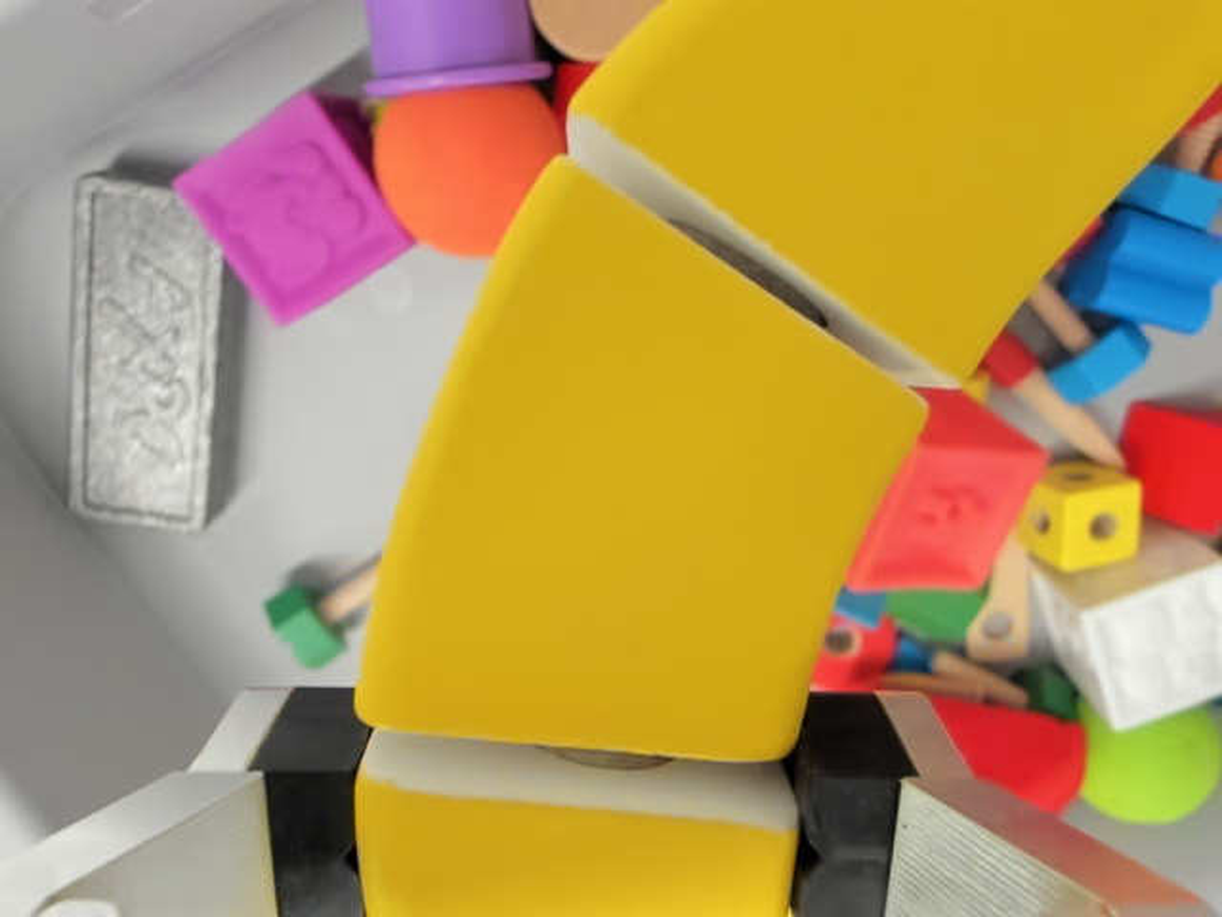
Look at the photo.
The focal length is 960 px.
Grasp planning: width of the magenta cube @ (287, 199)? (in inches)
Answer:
About 2.2 in
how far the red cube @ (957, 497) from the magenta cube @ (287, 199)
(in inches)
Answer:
About 9.2 in
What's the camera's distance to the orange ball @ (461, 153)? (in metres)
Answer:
About 0.287 m
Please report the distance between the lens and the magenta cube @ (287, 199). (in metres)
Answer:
About 0.312 m
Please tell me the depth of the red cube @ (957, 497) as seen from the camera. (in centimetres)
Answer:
About 30.7 cm
